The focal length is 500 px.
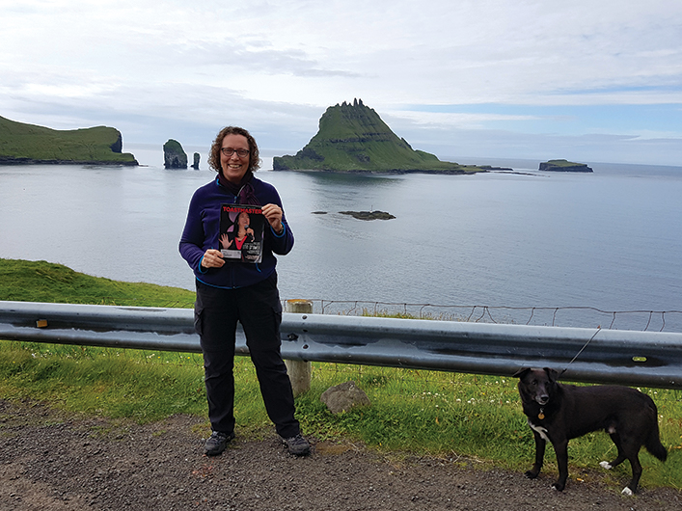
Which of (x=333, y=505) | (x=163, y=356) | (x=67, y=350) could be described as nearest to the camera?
(x=333, y=505)

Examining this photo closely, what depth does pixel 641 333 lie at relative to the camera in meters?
3.95

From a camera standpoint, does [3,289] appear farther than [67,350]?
Yes

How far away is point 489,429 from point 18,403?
426 cm

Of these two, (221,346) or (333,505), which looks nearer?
(333,505)

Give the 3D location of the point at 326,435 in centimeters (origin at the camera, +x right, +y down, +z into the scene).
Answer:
(-12, 150, 418)

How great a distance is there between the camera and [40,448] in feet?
12.6

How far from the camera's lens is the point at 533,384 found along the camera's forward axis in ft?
11.2

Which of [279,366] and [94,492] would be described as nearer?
[94,492]

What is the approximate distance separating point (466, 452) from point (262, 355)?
69.1 inches

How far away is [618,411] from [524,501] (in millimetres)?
918

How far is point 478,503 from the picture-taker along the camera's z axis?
3248 millimetres

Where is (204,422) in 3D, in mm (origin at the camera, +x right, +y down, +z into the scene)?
(-1199, 1464, 4346)

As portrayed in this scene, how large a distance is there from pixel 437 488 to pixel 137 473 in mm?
2107

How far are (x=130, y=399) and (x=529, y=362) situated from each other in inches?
141

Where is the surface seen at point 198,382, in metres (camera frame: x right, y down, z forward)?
(-1.45, 1.29, 5.03)

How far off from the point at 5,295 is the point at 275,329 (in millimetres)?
22597

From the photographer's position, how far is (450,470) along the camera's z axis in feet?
12.0

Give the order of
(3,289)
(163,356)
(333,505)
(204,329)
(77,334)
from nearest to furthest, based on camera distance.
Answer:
(333,505), (204,329), (77,334), (163,356), (3,289)

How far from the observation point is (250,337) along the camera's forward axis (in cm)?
402

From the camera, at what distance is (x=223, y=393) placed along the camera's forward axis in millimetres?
4099

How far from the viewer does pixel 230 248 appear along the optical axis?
12.2 ft

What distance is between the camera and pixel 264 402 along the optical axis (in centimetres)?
427
